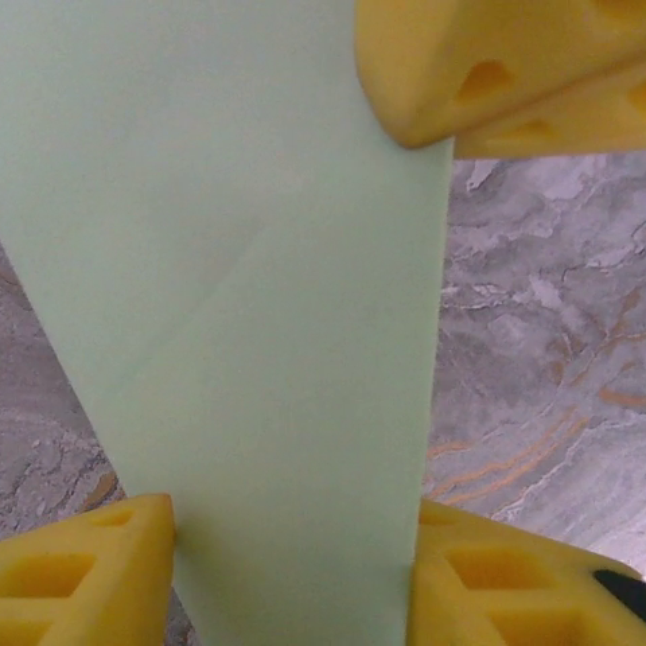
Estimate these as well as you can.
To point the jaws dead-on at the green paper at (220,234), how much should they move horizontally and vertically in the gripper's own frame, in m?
Adjust 0.008 m to the left and 0.047 m up.
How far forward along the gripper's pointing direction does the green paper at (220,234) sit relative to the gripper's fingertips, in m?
0.017 m.
